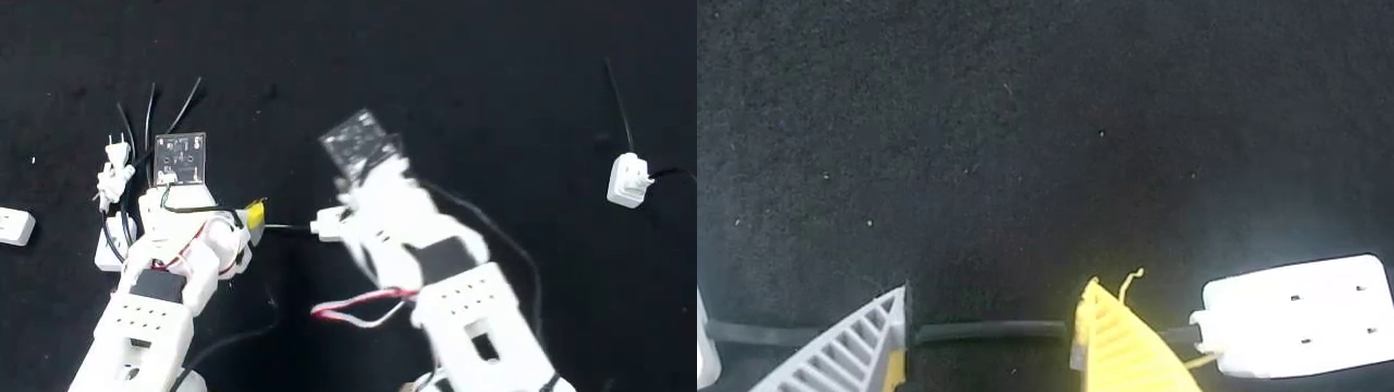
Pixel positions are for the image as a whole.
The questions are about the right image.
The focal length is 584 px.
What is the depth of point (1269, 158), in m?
0.202
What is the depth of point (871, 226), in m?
0.174
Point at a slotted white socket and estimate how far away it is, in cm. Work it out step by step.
Pixel: (1299, 316)
Edge pixels: (1283, 267), (1303, 376)
Size in pixels = √((1303 − 1283)² + (376 − 267)²) = 111 px
True size ≈ 3.1 cm
Distance = focal length × true size ÷ size in pixels = 584 × 3.1 ÷ 111 = 16.3 cm
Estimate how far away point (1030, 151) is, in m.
0.189
